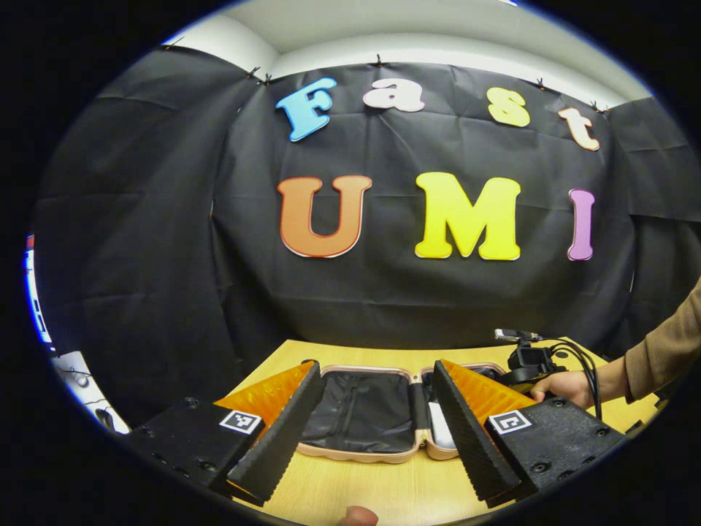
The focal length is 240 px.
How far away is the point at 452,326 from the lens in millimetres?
630

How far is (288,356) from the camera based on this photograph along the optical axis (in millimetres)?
603

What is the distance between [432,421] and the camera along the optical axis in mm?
291

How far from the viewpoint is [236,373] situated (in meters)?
0.688

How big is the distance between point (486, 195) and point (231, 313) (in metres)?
0.924

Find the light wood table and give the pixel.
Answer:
(385, 489)

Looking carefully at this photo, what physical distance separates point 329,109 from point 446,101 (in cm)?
40.5

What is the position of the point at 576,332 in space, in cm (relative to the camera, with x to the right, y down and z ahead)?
(85.4, 30.8, 52.9)

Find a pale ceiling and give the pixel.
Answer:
[385,25]

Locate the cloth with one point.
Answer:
[158, 256]

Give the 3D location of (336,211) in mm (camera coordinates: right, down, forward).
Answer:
(-42, -170, 660)

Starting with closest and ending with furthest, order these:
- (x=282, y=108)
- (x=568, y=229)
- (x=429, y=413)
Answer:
(x=429, y=413)
(x=568, y=229)
(x=282, y=108)

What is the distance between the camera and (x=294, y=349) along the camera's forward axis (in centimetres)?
65.2

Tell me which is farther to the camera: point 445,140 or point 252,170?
point 252,170

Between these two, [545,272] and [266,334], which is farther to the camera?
[266,334]

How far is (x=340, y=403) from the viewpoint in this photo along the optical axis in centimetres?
36.6

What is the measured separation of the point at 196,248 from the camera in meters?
0.618

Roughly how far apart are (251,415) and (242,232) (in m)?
0.709

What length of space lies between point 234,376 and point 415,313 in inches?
27.45

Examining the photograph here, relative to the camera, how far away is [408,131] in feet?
1.948
